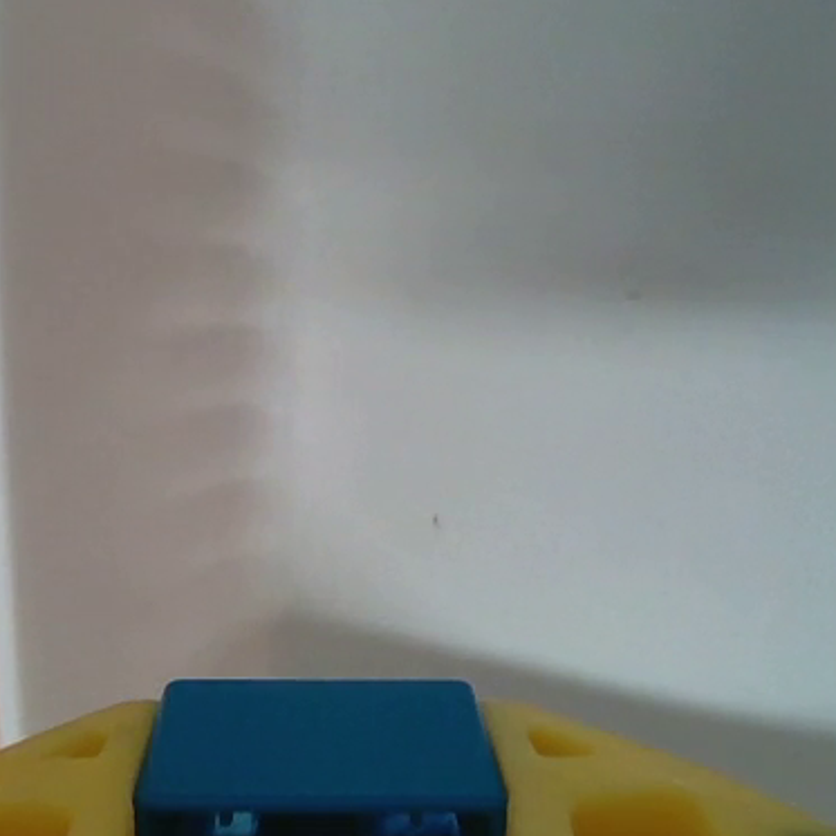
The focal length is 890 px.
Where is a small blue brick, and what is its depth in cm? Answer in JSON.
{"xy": [328, 812], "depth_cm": 6.9}
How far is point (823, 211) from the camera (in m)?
0.130
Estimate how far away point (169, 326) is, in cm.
15.3
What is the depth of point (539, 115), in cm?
14.7
